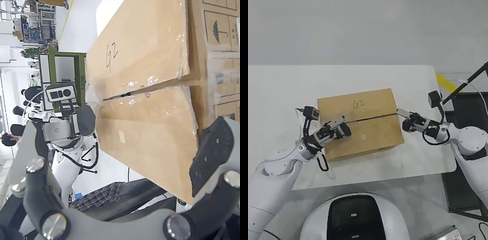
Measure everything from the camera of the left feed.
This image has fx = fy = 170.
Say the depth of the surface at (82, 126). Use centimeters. I'd say 32 centimeters.
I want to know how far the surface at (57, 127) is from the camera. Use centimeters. That's 34 centimeters.
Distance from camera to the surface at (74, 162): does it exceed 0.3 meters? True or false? True
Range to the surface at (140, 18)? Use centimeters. That's 17 centimeters.
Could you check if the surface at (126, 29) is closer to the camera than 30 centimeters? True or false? True
